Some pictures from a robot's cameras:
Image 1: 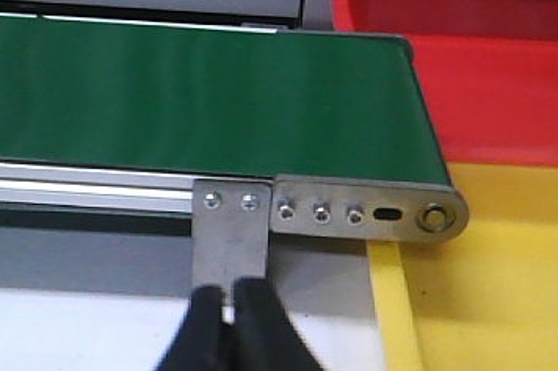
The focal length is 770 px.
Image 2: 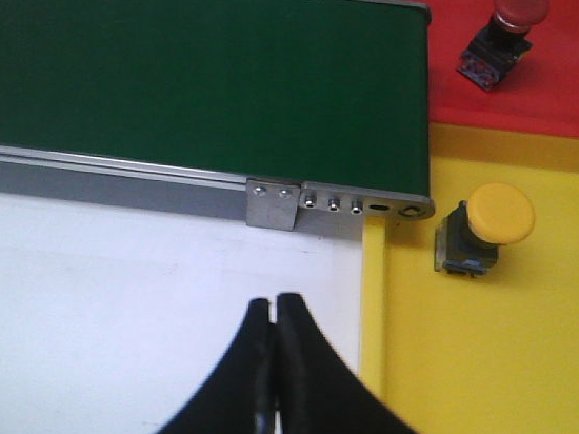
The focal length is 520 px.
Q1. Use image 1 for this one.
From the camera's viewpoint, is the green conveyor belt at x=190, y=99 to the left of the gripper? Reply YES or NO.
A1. YES.

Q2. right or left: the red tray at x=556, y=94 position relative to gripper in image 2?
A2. Right.

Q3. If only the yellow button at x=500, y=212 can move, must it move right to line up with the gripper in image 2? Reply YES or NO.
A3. NO.

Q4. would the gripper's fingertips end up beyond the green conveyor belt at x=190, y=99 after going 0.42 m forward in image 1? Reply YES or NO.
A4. YES.

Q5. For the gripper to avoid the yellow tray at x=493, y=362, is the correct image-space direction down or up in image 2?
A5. Up.

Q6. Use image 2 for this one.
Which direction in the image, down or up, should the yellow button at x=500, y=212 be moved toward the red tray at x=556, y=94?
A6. Up.

